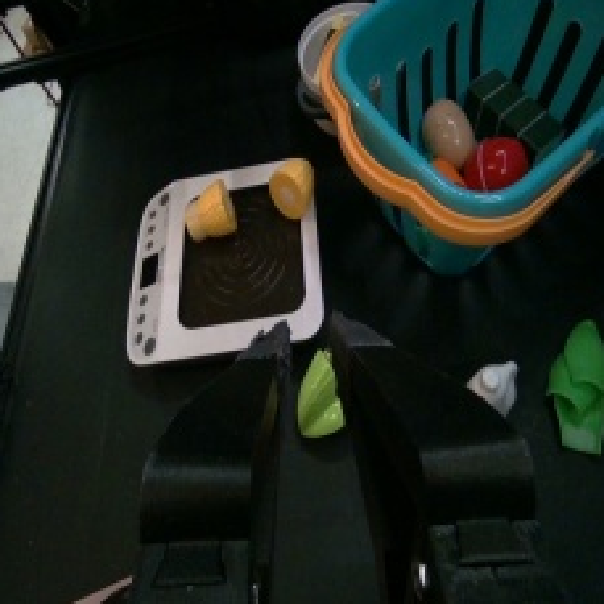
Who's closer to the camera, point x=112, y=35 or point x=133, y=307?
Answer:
point x=133, y=307
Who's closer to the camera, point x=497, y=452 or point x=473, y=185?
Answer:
point x=497, y=452
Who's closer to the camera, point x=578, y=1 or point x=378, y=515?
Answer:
point x=378, y=515
